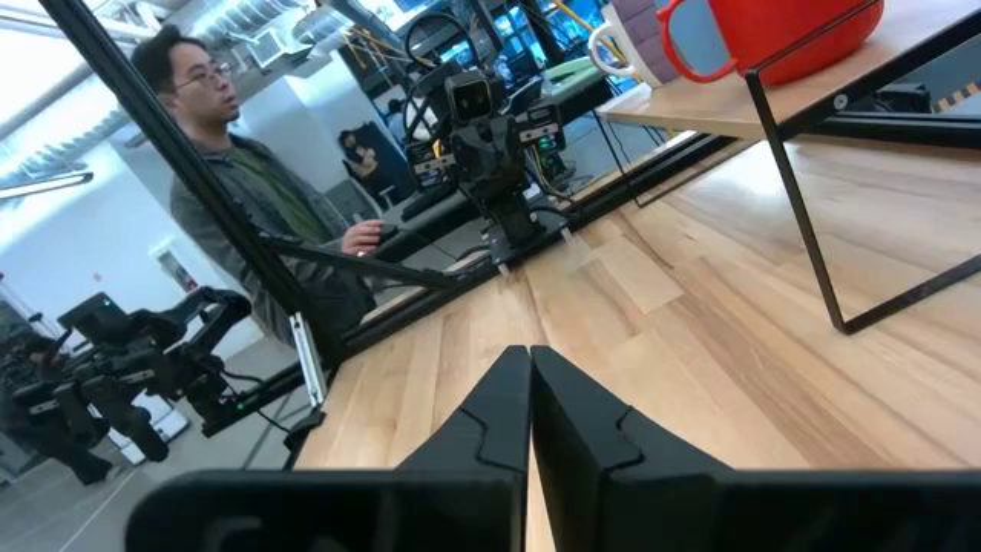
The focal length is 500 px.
Prompt: how far is the handle @ x=702, y=78 off the gripper centerline, left or right (meters)?
Response: Right 0.136 metres.

Prompt: Side offset from my fingertips to the red mug (meters)?
Response: Right 0.155 metres.

Prompt: Before grasping, in my camera's picture, do I need to go up or down to point straight at the handle @ x=702, y=78?
Response: Up.

Prompt: How far does the arm still need to advance before the fingertips are even with the handle @ x=702, y=78 (meters)?
Response: 0.269 metres.

